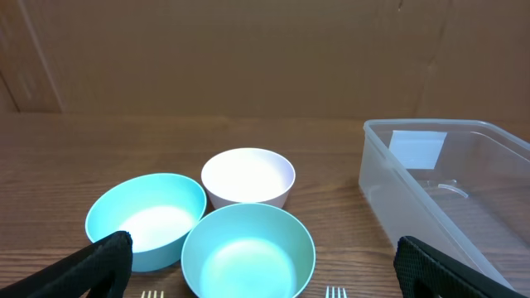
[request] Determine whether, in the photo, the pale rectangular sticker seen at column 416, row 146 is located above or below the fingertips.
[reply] In the photo, the pale rectangular sticker seen at column 416, row 146 is above the fingertips.
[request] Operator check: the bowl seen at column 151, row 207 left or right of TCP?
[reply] Going by the photo, left.
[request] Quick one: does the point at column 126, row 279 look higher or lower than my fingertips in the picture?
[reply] In the picture, the point at column 126, row 279 appears lower than the fingertips.
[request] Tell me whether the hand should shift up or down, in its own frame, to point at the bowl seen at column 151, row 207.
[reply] Move the gripper down.
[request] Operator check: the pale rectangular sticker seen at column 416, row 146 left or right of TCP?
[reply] Going by the photo, right.
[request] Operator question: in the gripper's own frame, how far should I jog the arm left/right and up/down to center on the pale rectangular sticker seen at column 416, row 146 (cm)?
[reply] Go 21.8 cm right and 9.3 cm down.
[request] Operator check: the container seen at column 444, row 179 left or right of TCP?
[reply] Going by the photo, right.
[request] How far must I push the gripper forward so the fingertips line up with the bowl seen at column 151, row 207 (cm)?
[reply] Roughly 19.8 cm.
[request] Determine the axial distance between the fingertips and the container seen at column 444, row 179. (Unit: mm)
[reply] It's 285 mm.
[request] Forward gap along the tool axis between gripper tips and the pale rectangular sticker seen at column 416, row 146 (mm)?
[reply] 280 mm in the pointing direction.
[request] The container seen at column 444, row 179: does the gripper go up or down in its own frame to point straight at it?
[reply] Go down.
